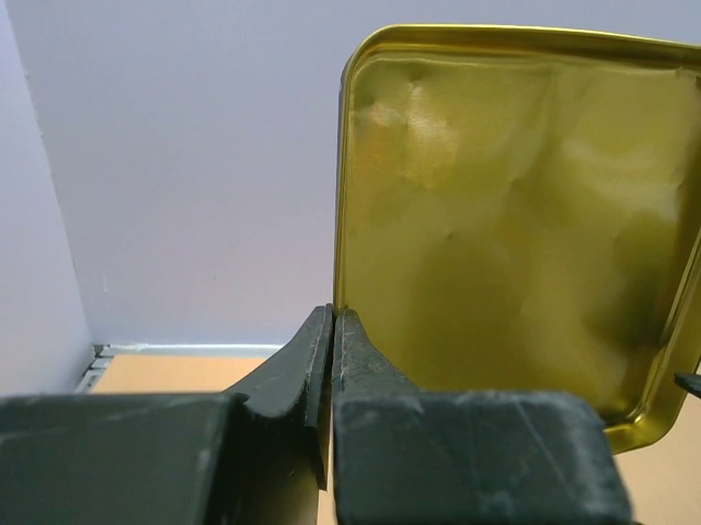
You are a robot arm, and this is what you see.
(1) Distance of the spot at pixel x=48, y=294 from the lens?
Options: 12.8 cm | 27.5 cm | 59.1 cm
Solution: 59.1 cm
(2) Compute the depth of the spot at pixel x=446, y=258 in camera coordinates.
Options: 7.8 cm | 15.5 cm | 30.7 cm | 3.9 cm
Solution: 15.5 cm
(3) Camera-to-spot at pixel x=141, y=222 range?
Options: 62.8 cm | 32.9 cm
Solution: 62.8 cm
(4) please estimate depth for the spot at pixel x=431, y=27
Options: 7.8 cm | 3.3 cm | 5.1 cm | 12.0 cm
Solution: 12.0 cm
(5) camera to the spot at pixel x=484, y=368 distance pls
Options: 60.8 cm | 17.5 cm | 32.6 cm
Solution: 17.5 cm
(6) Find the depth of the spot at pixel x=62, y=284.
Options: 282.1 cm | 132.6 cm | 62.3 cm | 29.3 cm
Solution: 62.3 cm
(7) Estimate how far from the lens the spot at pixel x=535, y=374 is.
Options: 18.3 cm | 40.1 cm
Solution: 18.3 cm
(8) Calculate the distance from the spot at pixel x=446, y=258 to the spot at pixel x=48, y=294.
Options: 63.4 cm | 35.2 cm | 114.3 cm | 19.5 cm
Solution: 63.4 cm
